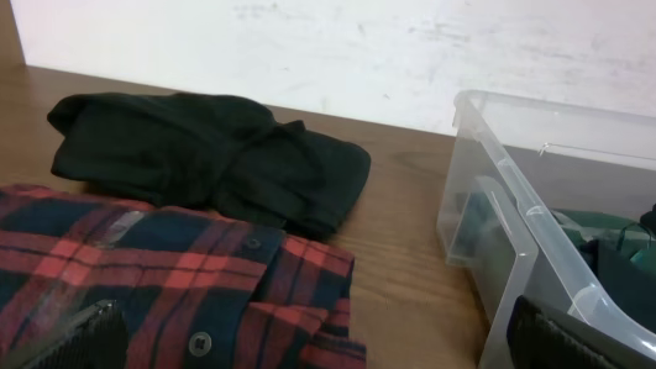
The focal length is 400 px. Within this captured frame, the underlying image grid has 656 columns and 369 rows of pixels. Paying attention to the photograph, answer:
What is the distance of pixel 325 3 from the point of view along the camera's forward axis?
1.746 feet

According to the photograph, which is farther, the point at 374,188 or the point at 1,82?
the point at 1,82

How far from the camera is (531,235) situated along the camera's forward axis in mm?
217

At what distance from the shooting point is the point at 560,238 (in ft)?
0.66

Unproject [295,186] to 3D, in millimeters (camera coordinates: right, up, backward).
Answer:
(-28, -2, -346)

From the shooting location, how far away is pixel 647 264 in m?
0.32

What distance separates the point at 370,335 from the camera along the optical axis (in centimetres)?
29.3

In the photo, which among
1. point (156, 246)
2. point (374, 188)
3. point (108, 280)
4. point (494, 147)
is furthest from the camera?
point (374, 188)

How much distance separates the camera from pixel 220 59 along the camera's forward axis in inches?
23.05

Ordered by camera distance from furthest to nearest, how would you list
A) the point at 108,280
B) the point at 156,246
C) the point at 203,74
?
the point at 203,74 → the point at 156,246 → the point at 108,280

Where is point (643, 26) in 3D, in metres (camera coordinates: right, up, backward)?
(0.390, 0.196, -0.509)

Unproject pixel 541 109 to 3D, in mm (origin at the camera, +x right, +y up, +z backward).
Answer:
(189, 67, -362)

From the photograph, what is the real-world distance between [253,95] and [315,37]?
5.11 inches

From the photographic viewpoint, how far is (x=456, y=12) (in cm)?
52.2

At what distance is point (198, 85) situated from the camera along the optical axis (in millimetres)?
609

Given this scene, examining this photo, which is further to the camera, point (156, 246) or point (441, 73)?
point (441, 73)

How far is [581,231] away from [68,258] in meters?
0.38

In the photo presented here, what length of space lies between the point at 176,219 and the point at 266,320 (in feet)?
0.36

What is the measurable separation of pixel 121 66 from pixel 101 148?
325mm

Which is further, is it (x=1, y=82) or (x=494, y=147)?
(x=1, y=82)

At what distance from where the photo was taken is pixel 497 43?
0.54m

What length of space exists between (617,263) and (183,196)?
1.001 ft

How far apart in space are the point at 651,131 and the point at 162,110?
1.462ft
